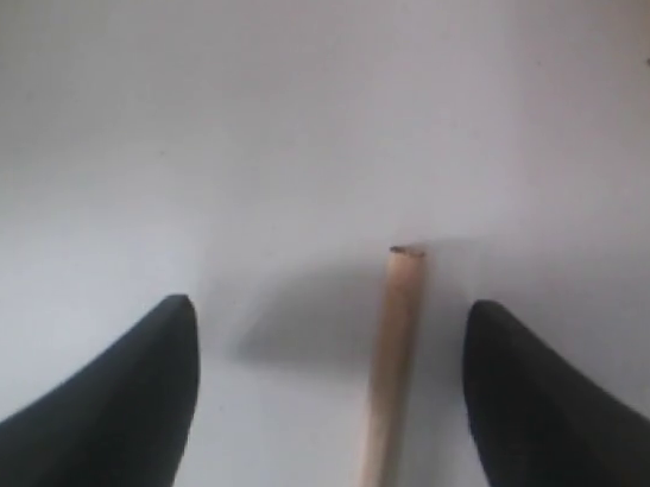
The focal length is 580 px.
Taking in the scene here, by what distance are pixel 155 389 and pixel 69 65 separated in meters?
0.08

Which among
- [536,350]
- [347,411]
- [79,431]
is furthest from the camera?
[347,411]

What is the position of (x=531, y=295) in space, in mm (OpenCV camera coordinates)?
(44, 11, 126)

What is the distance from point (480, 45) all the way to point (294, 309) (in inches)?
2.80

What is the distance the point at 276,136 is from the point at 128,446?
69mm

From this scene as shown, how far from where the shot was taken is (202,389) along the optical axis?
5.33 inches

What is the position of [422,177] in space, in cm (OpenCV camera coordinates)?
(2.1, -1.5, 12.8)

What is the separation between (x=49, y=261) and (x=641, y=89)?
0.449 ft

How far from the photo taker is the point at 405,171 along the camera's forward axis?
129 millimetres

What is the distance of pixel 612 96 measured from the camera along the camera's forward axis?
123mm

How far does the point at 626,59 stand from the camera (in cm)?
12.2

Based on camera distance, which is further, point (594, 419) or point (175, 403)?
point (175, 403)

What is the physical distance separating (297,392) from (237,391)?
0.01 meters

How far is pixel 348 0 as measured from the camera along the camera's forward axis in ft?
0.42

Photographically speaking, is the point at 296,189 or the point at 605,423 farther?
the point at 296,189

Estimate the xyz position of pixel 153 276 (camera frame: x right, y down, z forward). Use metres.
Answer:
(-0.039, 0.007, 0.136)

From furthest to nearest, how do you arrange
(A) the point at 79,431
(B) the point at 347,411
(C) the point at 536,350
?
1. (B) the point at 347,411
2. (C) the point at 536,350
3. (A) the point at 79,431

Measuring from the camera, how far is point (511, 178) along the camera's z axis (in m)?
0.13

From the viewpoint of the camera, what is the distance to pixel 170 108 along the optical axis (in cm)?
13.4

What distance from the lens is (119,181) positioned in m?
0.14

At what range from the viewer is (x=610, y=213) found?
0.12 metres
